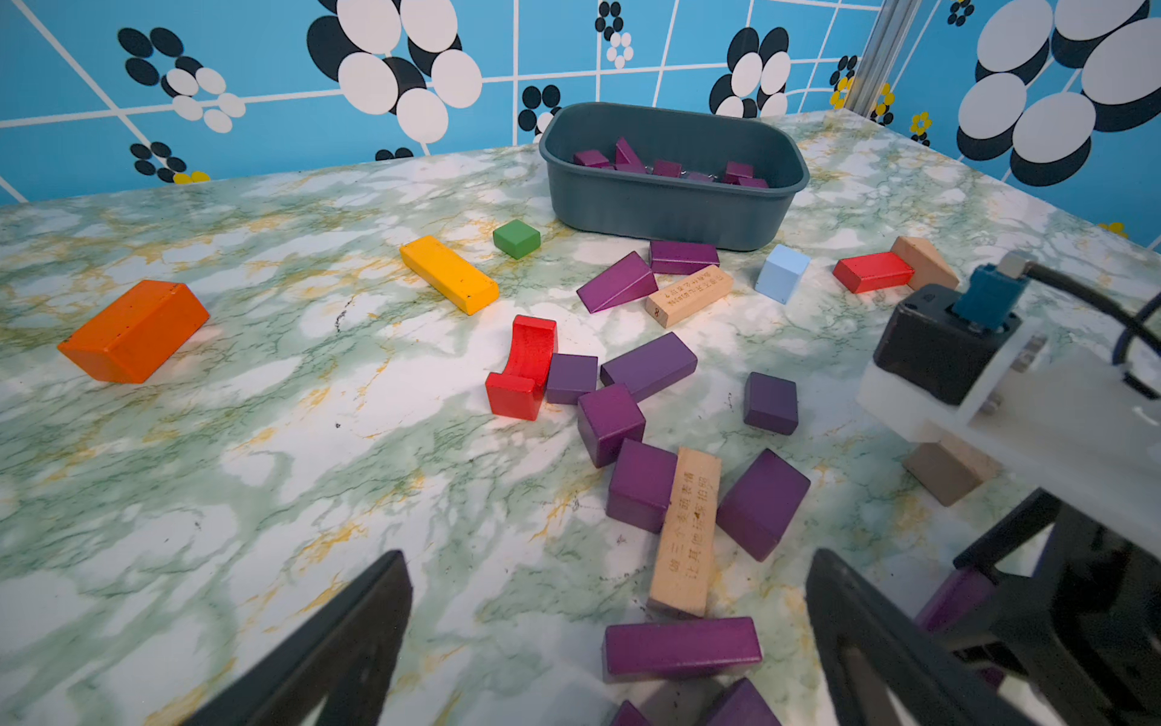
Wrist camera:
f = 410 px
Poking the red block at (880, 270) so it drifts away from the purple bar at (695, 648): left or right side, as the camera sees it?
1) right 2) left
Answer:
2
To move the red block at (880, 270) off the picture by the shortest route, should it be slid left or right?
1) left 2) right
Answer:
2
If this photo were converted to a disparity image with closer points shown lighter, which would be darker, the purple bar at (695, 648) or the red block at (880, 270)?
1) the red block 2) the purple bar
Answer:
1
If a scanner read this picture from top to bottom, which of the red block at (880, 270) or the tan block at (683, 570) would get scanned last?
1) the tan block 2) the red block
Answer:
1
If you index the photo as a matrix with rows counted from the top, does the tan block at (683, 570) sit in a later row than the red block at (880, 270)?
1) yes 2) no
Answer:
1
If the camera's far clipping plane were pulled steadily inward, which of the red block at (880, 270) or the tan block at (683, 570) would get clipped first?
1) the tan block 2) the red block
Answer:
2
